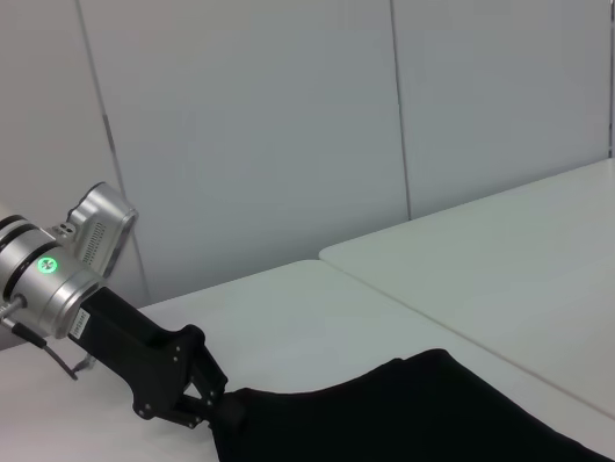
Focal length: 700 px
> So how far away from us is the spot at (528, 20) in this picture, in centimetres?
103.7 centimetres
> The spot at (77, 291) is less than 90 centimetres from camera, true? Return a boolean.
true
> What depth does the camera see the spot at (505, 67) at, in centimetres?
104.7 centimetres
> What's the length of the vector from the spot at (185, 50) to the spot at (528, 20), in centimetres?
51.5 centimetres
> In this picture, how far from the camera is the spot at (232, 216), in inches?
37.3 inches
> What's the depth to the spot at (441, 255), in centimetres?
88.4 centimetres
